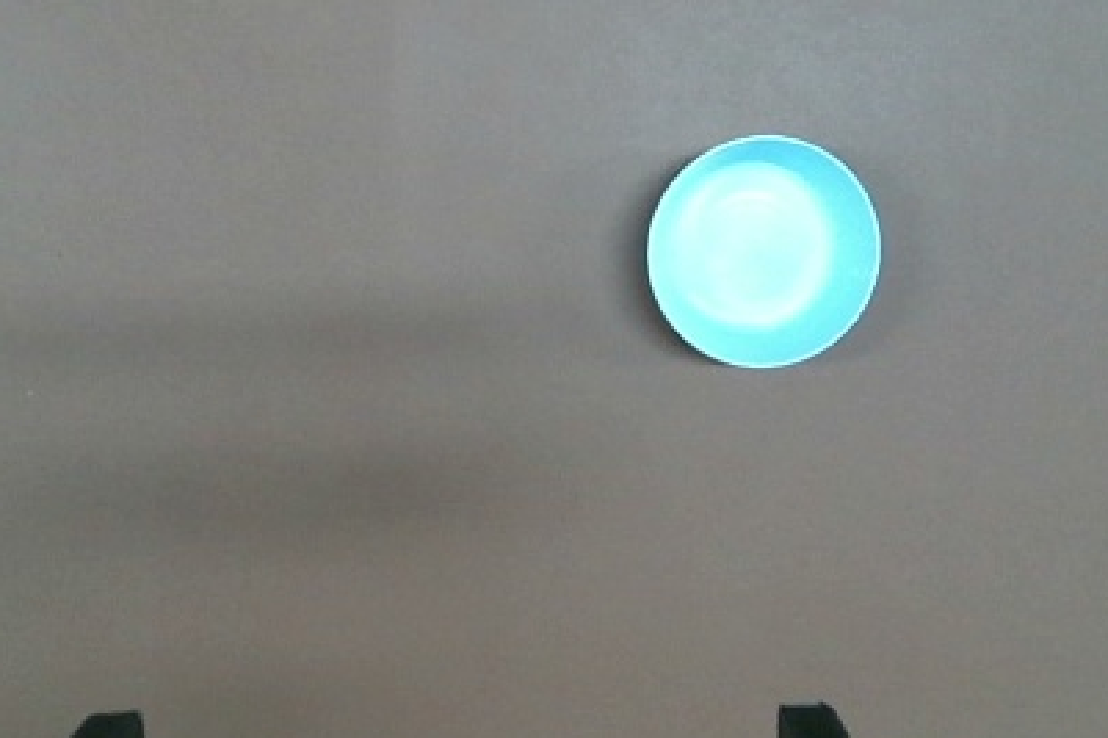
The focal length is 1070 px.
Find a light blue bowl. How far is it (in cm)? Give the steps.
Pixel: (763, 250)
Edge pixels: (647, 251), (880, 251)
Span in the image = 880 - 647 = 233 px
Real span: about 12.3 cm
Depth = focal length * real span / span in the image = 1070 * 12.3 / 233 = 56.5 cm
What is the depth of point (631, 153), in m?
0.588
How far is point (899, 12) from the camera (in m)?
0.572
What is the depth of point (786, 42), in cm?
57.6
